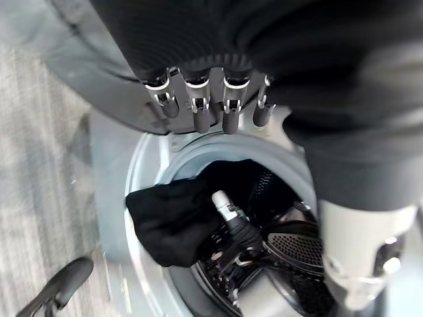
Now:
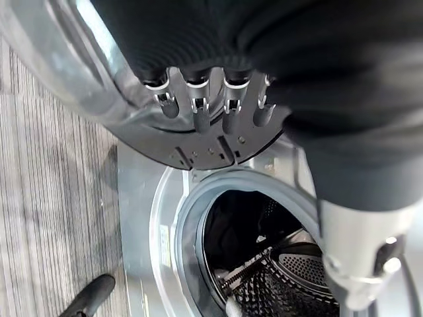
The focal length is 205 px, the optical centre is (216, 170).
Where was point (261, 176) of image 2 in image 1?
[252, 139]
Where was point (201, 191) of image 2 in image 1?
[182, 162]
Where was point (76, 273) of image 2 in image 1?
[48, 257]
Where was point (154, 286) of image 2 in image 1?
[133, 270]
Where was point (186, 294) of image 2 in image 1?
[167, 279]
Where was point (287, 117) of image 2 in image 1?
on the gripper
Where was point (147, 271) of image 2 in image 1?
[126, 254]
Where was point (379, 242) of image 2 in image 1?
on the gripper
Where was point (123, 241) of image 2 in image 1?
[100, 222]
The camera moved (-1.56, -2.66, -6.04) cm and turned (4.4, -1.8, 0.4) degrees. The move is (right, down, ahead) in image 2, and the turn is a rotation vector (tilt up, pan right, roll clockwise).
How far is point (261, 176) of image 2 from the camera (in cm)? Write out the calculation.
In image 1: (252, 139)
Lens distortion: small
Corrected for the turn = (252, 139) rotated by (-4.4, 1.8, -0.4) degrees = (258, 155)
Disparity in y = 155 - 176 = -21 px
Pixels from centre = 155 - 170 = -15 px
Depth = (focal length × move down - pixels from centre × move ahead) / disparity = (205 × (-2.66) - (-15) × (-6.04)) / (-21) = (-545.3 - 90.6) / (-21) = -635.9 / (-21) = 30.3 cm
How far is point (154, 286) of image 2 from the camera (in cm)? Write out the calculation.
In image 1: (133, 270)
Lens distortion: small
Corrected for the turn = (133, 270) rotated by (-4.4, 1.8, -0.4) degrees = (138, 289)
Disparity in x = 138 - 154 = -16 px
Pixels from centre = 138 - 216 = -78 px
Depth = (focal length × move right - pixels from centre × move ahead) / disparity = (205 × (-1.56) - (-78) × (-6.04)) / (-16) = (-319.8 - 471.12) / (-16) = -790.92 / (-16) = 49.4 cm
